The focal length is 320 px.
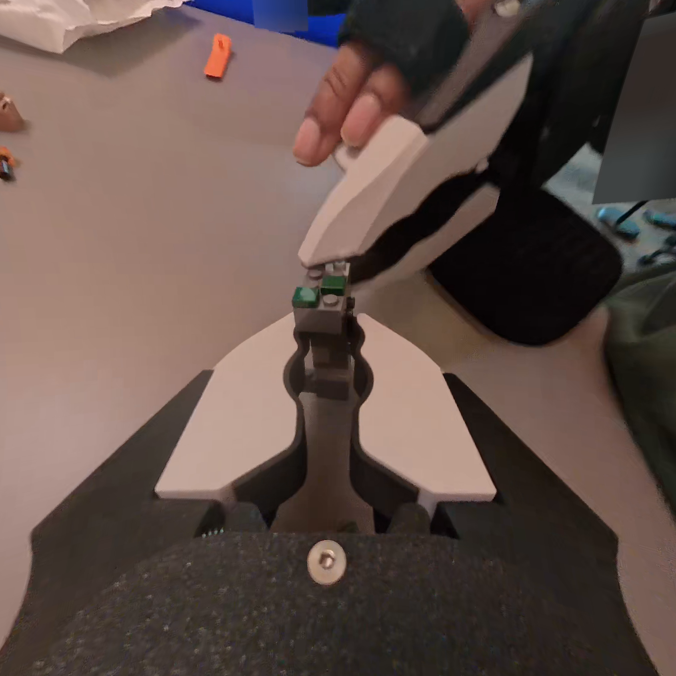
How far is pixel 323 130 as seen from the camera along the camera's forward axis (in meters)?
0.118

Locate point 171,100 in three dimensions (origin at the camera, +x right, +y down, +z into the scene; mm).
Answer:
(-146, -208, 280)

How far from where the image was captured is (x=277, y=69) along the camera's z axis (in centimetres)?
35.2

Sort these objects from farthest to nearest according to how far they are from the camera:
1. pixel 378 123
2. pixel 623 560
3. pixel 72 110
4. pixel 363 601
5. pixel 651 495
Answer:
pixel 72 110 > pixel 651 495 > pixel 623 560 > pixel 378 123 > pixel 363 601

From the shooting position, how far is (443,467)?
6.8 centimetres

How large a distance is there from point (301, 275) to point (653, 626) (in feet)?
0.858

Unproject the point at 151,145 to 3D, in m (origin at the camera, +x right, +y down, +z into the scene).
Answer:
(-0.144, -0.149, 0.247)

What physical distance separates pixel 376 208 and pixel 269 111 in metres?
0.277

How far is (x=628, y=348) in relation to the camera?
8.94 inches

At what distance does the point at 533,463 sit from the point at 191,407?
8.0 cm

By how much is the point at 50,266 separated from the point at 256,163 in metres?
0.164

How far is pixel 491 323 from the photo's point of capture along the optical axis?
8.89 inches

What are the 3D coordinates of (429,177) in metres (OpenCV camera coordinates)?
(0.031, -0.054, 0.109)

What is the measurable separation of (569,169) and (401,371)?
2648mm

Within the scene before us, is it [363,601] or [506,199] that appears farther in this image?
[506,199]

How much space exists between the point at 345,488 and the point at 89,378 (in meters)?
0.136

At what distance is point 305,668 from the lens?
39mm

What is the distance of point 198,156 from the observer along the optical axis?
0.828 feet

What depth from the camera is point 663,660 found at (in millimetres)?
151

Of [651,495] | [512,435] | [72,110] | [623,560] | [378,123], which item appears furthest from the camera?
[72,110]

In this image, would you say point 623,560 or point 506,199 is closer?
point 623,560

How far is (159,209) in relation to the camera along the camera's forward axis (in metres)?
0.218

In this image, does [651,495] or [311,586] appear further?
[651,495]
